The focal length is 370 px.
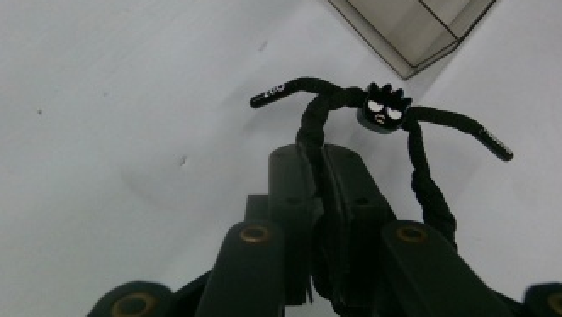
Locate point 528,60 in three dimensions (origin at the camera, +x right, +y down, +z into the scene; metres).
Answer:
(0.115, -0.046, 0.170)

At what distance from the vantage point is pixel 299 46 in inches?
5.76

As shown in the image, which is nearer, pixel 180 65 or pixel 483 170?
pixel 180 65

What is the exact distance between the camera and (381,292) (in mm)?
73

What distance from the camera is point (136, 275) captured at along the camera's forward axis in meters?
0.120

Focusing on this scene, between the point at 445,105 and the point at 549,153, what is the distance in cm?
5.4

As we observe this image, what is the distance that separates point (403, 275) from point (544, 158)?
0.141 metres

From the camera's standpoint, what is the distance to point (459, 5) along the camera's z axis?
16.7 centimetres

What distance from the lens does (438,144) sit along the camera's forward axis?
0.501ft

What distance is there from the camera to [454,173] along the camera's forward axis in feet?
0.499

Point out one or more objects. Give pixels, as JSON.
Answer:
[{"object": "black braided cord charm", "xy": [377, 111]}]

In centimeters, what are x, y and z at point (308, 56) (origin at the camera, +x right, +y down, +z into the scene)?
(1.1, -4.1, 14.6)

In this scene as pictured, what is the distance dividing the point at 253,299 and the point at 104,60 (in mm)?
110

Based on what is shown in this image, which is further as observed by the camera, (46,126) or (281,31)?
(281,31)

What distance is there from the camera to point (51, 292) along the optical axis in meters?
0.114

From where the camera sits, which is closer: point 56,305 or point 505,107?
point 56,305

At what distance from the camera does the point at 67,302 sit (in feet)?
0.376

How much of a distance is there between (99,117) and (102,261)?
49 millimetres
